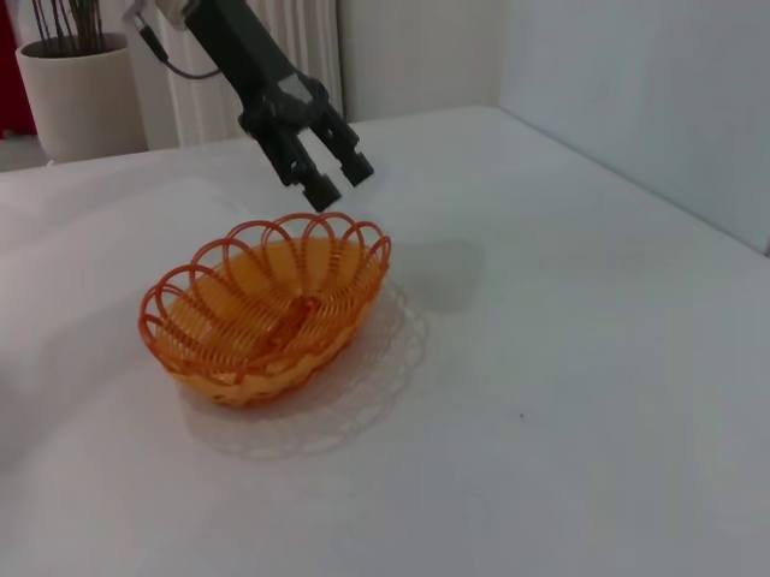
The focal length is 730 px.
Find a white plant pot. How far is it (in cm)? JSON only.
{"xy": [71, 96], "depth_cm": 193.8}
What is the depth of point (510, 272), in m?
0.522
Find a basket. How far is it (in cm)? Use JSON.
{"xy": [227, 349], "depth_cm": 44.4}
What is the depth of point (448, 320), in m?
0.469
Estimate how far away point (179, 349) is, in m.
0.427
